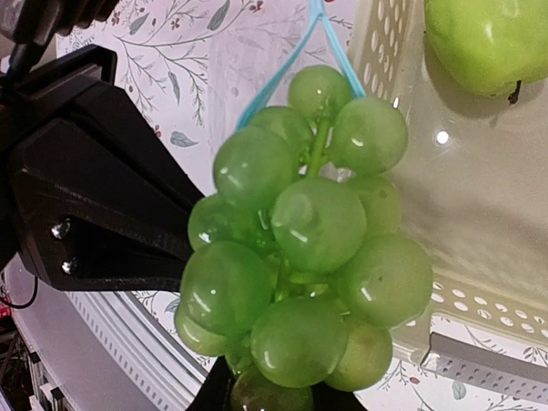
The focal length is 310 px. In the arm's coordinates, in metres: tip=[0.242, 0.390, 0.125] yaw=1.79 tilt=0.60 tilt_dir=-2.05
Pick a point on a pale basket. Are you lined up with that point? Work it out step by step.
Pale basket: at (475, 178)
Spot straight below the gripper: (354, 258)
Error right in the image ≈ 0.076 m
Error up in the image ≈ 0.052 m
Image right, in the arm's axes = (cos(yaw), sin(yaw)) = (cos(1.79), sin(1.79)) = (-0.217, 0.976)
Image up, in the arm's axes = (-sin(yaw), cos(yaw)) = (-0.976, -0.217)
Move = error right × image right + error up × image up = 0.076 × (-0.217, 0.976) + 0.052 × (-0.976, -0.217) = (-0.067, 0.063) m
New position = tip + move = (0.242, 0.390) + (-0.067, 0.063) = (0.175, 0.453) m
Length of the move = √((-0.067)² + 0.063²) = 0.092 m
Lined up (within 0.02 m)? 0.092 ≥ 0.02, so no
